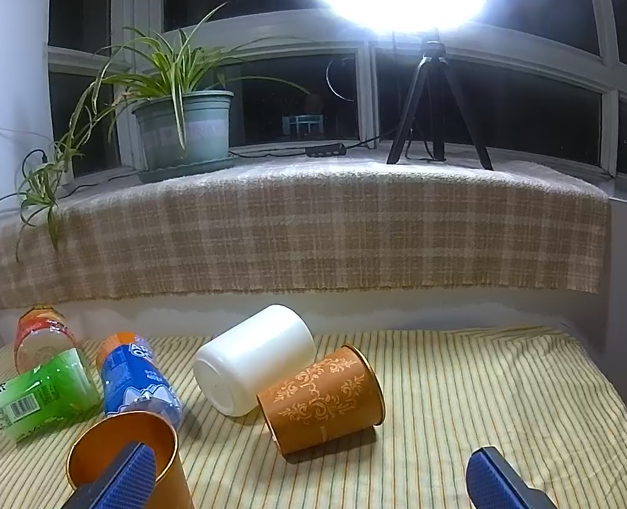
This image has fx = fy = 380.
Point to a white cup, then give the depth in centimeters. (254, 360), 30 centimeters
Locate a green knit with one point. I'd need a view that shows the green knit, and this one doesn't.
